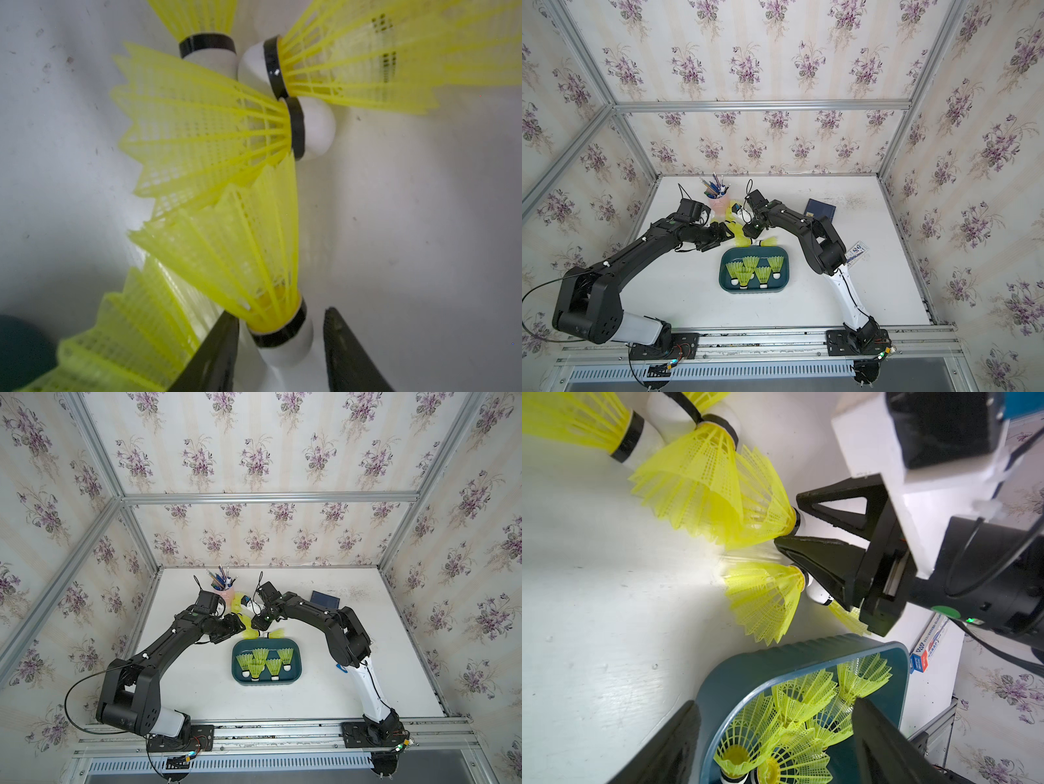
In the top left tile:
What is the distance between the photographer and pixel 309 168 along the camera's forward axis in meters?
0.110

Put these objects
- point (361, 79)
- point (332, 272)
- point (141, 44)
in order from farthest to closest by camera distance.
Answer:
point (141, 44)
point (332, 272)
point (361, 79)

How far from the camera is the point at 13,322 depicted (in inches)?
4.85

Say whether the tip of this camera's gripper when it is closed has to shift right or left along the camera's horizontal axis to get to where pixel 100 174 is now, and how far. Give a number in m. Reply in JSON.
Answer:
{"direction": "left", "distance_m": 0.094}

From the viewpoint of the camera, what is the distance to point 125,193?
0.122 meters

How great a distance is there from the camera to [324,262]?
107 mm

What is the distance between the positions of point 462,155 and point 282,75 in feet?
0.304

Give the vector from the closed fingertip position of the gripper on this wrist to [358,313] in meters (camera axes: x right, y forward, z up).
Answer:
(0.040, 0.008, -0.002)

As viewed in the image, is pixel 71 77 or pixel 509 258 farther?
pixel 71 77

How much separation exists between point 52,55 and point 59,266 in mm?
113

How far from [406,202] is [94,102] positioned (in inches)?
6.81

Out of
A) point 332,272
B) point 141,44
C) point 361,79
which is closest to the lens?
point 361,79

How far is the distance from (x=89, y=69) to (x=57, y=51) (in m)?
0.024

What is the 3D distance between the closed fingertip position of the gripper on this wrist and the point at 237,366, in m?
0.037

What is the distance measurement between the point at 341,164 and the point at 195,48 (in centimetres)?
8.6

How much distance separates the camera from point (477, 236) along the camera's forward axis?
97 millimetres

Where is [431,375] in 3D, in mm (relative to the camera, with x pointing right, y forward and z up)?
(79, 97, -77)

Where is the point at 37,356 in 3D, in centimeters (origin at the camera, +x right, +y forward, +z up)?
(-11.2, 11.9, -7.5)

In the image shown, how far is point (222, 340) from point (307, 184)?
7.1 centimetres

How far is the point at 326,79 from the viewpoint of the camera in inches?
3.47

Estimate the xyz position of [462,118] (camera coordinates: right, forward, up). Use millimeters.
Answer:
(98, 100, 35)

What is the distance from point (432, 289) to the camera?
99 millimetres

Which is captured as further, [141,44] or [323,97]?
[141,44]

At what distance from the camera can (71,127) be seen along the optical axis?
0.130m

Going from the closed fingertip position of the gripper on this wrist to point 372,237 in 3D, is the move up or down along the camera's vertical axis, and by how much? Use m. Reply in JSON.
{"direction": "up", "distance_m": 0.032}

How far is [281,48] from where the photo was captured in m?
0.095
